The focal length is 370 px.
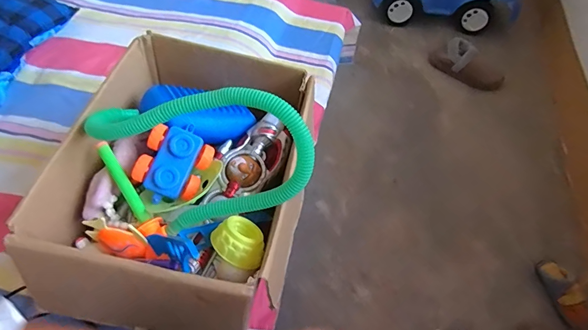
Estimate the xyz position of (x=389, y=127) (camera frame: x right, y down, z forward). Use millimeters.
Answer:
(325, -126, 1274)

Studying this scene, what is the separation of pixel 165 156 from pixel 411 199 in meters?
0.83

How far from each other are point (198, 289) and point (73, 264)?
12.9cm

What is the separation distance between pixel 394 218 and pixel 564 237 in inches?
19.76

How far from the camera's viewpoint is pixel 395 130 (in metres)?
1.27

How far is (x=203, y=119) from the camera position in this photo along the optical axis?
53.5 cm

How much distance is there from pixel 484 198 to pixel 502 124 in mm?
320

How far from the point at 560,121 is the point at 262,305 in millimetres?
1283

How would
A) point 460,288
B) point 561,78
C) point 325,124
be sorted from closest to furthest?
point 460,288 → point 325,124 → point 561,78

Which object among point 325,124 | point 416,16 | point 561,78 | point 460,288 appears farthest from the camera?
point 416,16

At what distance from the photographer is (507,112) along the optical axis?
1357 millimetres

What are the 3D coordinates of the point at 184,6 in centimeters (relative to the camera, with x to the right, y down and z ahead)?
(-30.2, -43.9, 103.1)

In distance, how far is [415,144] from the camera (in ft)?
4.16

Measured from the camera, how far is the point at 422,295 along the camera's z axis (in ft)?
3.21

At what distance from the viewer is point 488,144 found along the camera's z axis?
1320 mm

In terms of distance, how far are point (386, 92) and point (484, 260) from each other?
671 mm

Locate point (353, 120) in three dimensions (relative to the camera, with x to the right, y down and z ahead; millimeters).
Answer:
(196, -148, 1228)

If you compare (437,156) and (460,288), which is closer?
(460,288)

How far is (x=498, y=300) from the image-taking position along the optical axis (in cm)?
95.8

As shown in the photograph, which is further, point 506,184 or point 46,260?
point 506,184

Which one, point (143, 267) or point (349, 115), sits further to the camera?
point (349, 115)

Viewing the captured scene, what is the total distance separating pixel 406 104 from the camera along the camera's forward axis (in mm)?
1394

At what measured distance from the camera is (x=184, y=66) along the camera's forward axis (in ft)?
1.94
